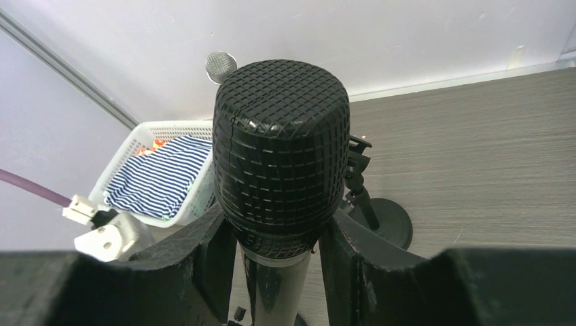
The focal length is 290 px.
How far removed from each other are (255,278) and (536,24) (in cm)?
65.6

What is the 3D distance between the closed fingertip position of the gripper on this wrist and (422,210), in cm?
41.3

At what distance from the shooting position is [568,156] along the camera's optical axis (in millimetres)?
439

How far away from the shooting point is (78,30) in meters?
0.704

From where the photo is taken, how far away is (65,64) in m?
0.804

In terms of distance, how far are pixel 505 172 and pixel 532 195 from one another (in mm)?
51

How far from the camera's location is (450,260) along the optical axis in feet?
0.121

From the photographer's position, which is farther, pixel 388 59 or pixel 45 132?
pixel 45 132

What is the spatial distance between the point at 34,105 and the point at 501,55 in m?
1.085

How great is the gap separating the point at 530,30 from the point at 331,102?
64.9cm

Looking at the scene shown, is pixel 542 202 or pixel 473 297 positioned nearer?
pixel 473 297

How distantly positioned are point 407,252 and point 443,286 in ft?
0.131

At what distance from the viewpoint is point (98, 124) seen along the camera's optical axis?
0.903 meters

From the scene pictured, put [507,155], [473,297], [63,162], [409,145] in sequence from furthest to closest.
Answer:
[63,162], [409,145], [507,155], [473,297]

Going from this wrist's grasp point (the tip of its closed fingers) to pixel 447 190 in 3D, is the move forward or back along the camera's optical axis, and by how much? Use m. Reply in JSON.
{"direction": "forward", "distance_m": 0.338}

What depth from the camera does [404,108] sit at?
0.612m

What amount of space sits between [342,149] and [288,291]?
0.248 feet

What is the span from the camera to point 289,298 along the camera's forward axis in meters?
0.132

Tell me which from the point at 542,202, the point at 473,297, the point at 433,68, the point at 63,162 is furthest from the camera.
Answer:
the point at 63,162

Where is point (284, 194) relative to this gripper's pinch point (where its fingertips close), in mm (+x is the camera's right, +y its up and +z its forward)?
(3, 11, -72)

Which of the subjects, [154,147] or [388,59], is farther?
[154,147]

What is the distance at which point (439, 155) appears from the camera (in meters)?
0.525

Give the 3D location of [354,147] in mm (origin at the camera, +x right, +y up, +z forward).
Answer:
(79, 22, 327)

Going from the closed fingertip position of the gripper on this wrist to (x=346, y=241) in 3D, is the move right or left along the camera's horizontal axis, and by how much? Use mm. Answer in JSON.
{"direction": "right", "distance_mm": 22}

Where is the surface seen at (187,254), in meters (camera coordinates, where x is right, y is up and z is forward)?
(-0.025, -0.023, 0.076)

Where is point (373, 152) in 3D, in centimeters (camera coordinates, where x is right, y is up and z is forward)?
(17.8, 2.8, 58.7)

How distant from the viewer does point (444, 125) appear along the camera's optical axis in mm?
553
